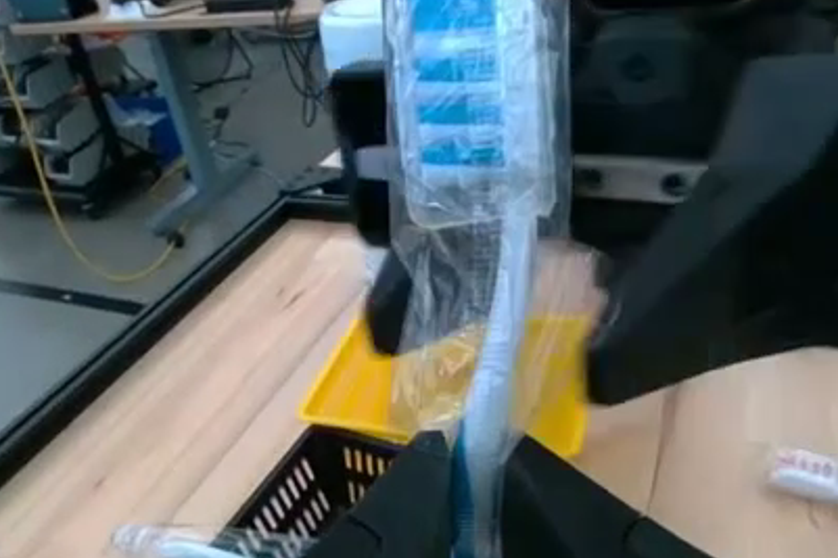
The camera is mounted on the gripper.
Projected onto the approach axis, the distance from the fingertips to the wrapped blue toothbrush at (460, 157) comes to 6 mm.
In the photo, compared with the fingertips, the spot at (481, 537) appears lower.
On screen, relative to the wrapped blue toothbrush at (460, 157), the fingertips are lower.
